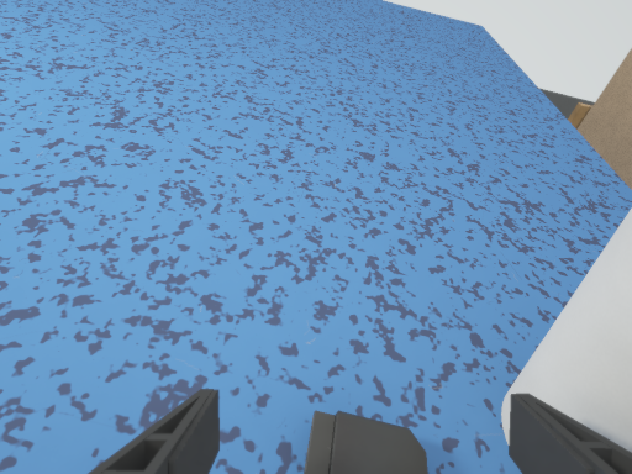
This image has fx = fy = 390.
Q1. How big is the depth gap between point (414,284) and point (473,417)? A rough figure will do.
A1. My estimate is 5 cm.

Q2. Given the plug at (362,447) and point (519,162), return the one farther from the camera.
A2. Point (519,162) is the more distant one.

Q3. What distance is point (11,291) from the camera at? A rough figure will do.
A3. 16 cm or so.

Q4. the depth at point (188,137)? A rough figure will do.
A4. It's roughly 28 cm from the lens.

Q5. More than 80 cm between the camera and point (336,67)? Reply YES or NO.
A5. NO

